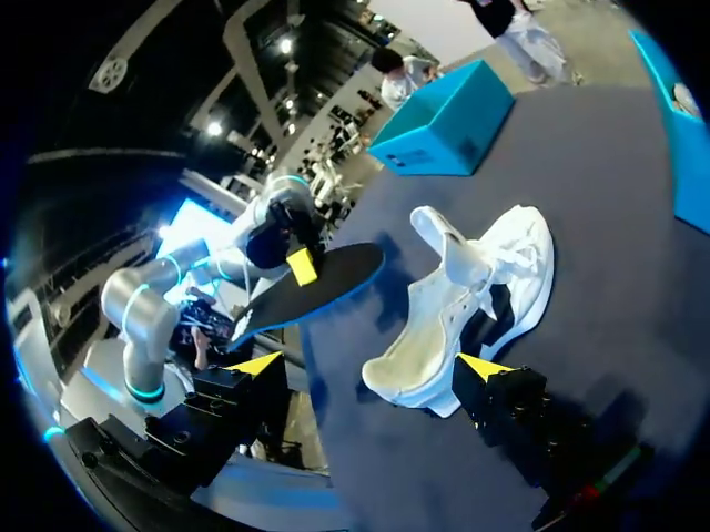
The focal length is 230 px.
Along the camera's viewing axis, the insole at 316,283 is 24.9cm out.
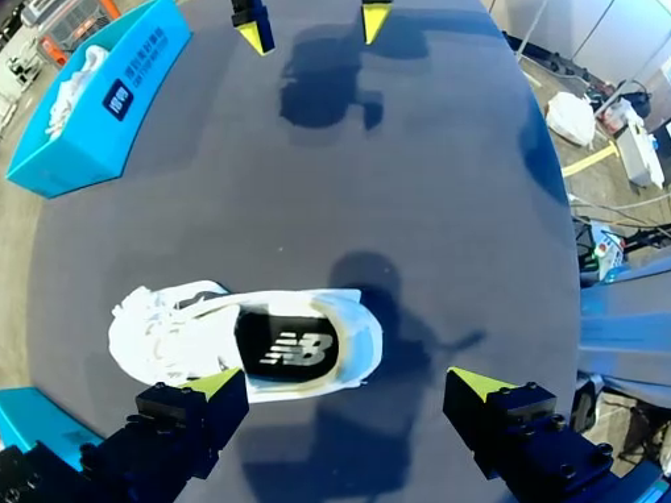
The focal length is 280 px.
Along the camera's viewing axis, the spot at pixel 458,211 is 27.8cm out.
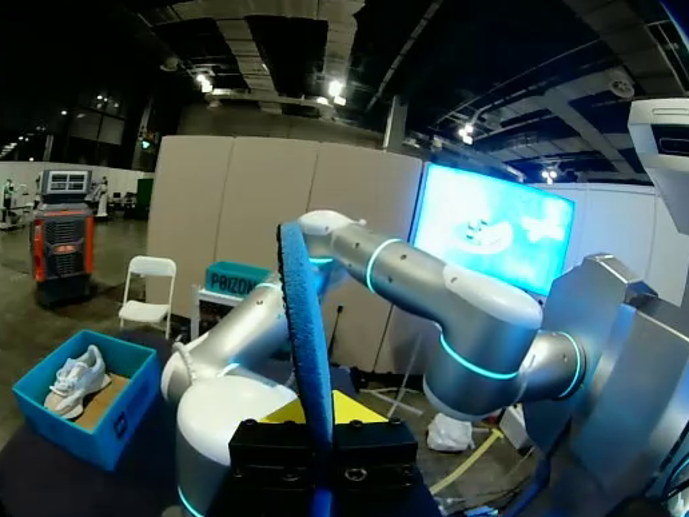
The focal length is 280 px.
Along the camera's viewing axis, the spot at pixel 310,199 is 218.2cm out.
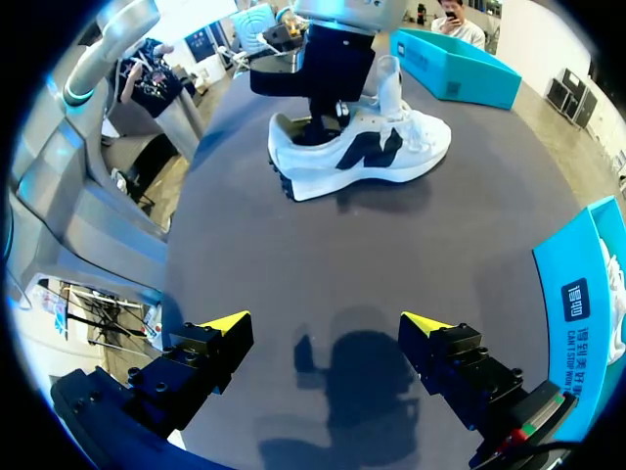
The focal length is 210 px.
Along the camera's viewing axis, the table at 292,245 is 27.6cm out.
